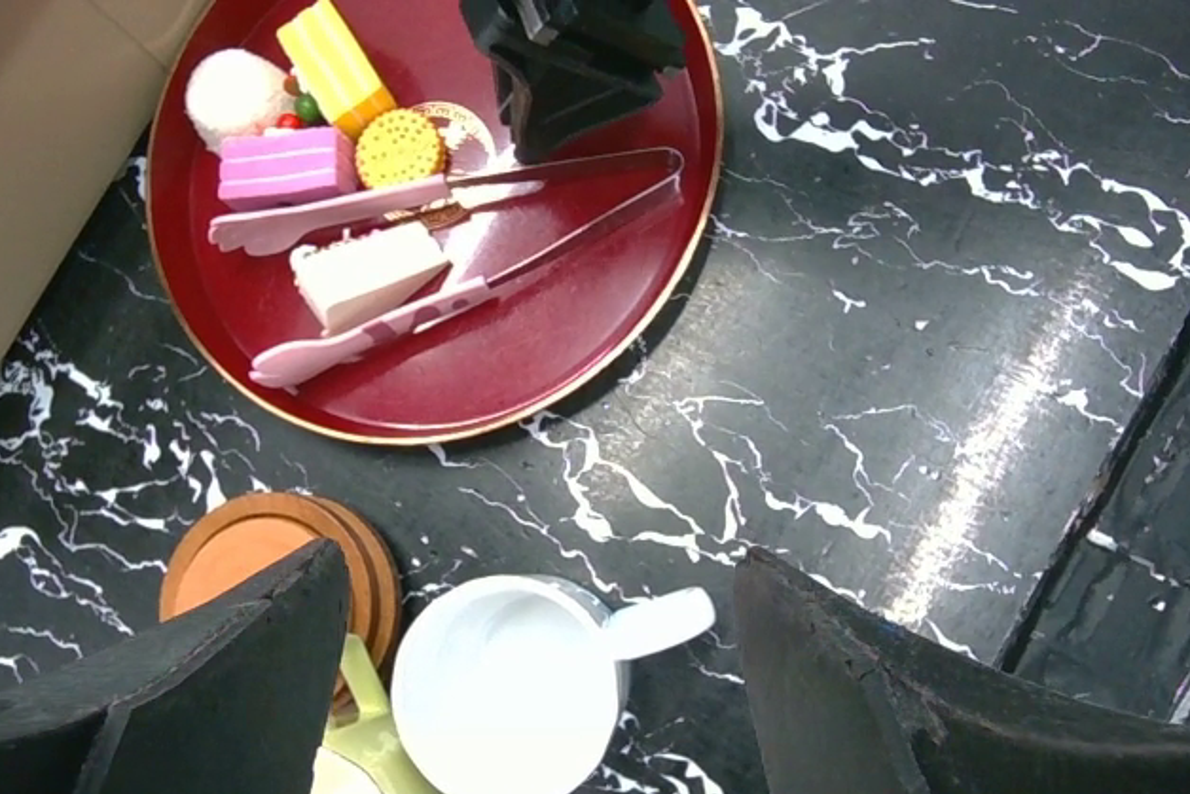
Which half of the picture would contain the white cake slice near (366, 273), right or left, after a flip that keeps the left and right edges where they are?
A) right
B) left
B
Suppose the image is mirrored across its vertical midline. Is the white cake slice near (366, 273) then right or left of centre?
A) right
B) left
A
